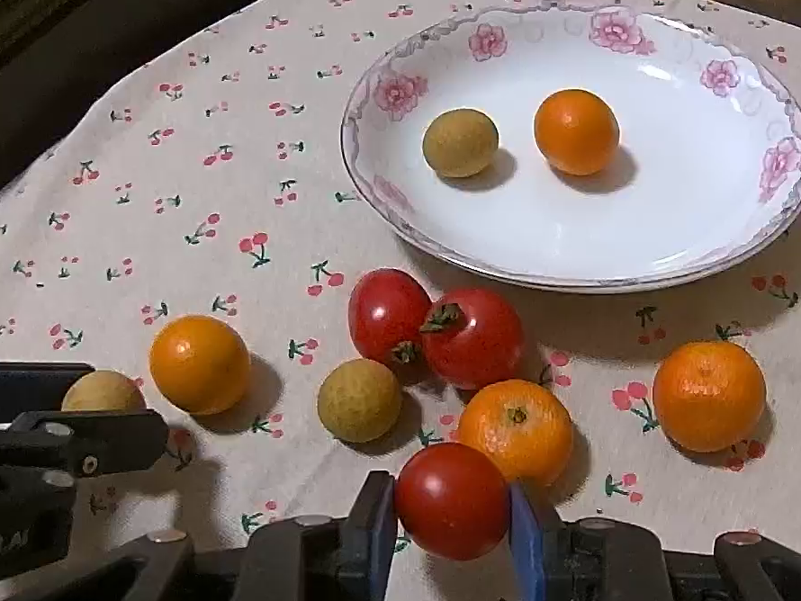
Q: To have a horizontal scan of the image reach the red tomato at 454,506 only after the orange fruit at 709,390, should it begin at the right or left edge?
a: left
b: right
A: b
Q: If the camera panned left, would the white flowered plate at 709,174's distance from the centre of the view grow?
a: yes
b: no
A: a
Q: If something were placed exactly halfway between the orange fruit at 709,390 and the red tomato at 454,506, would it appear to the left of the orange fruit at 709,390?
a: no
b: yes
A: b
Q: Would a line sliding down from the top of the photo reach the red tomato at 454,506 before the orange fruit at 709,390?
a: no
b: yes
A: a
